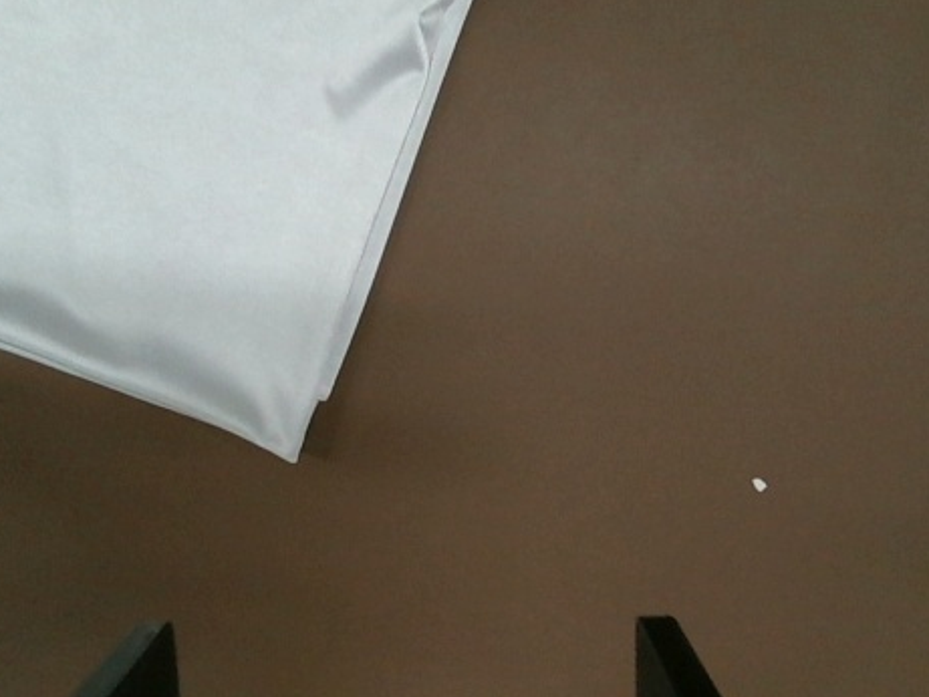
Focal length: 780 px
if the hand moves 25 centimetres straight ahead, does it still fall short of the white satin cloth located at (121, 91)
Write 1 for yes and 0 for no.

1

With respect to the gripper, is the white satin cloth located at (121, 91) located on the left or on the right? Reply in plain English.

With respect to the fingers, the white satin cloth located at (121, 91) is located on the left.

